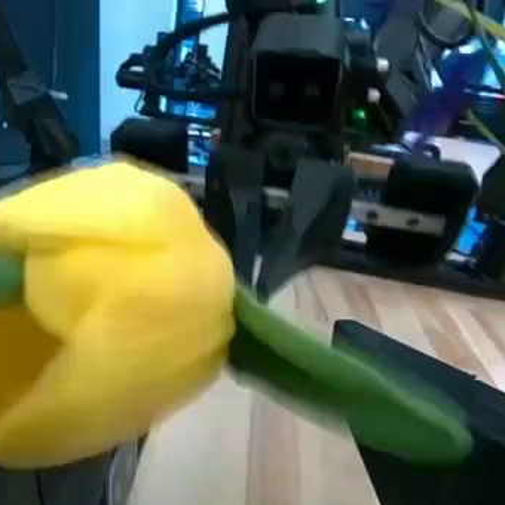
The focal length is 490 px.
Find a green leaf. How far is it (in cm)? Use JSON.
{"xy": [407, 422], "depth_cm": 6.8}
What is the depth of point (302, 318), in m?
0.48
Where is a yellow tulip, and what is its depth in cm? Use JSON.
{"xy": [14, 361], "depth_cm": 5.9}
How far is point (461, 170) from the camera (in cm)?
22.8
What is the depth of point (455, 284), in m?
0.60
